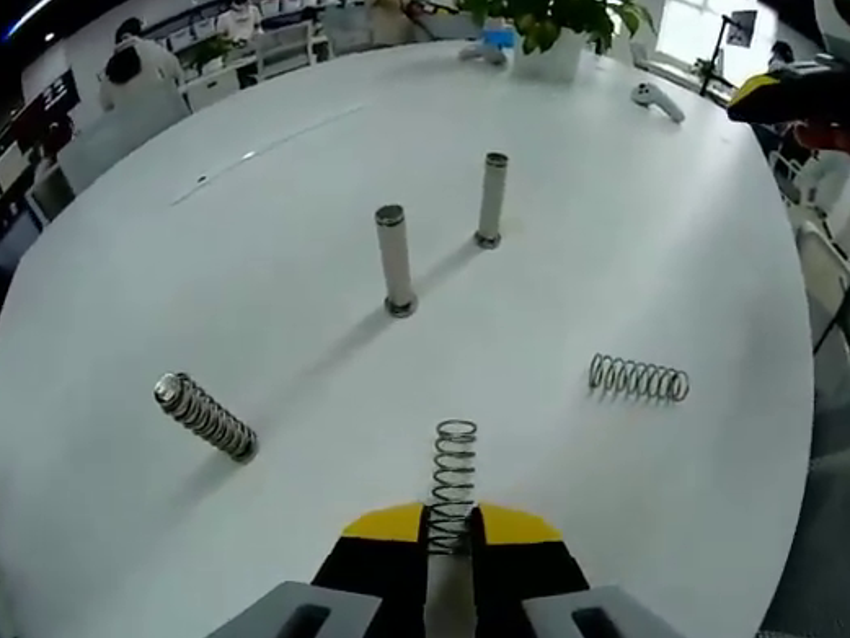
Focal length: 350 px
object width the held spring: 1.6cm.
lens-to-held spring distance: 13.2cm.
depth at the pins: 14.3cm.
